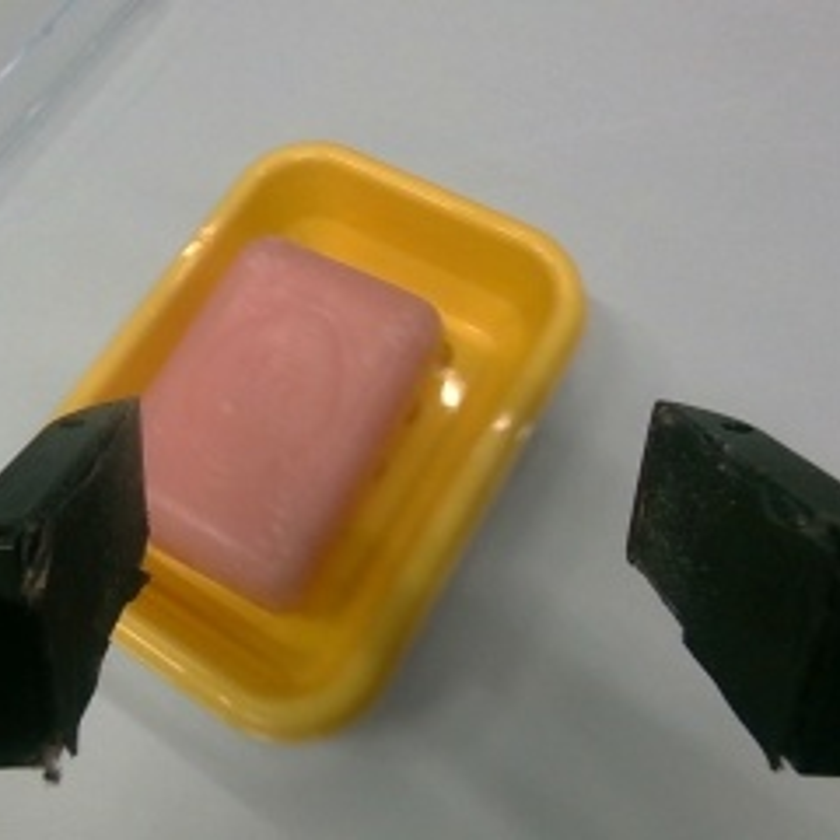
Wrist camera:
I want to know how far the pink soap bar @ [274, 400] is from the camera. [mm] 163 mm
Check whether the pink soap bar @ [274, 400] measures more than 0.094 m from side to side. no
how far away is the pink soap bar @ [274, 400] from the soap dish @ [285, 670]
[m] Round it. 0.06 m
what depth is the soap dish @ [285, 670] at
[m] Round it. 0.17 m
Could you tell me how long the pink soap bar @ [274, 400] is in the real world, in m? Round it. 0.07 m
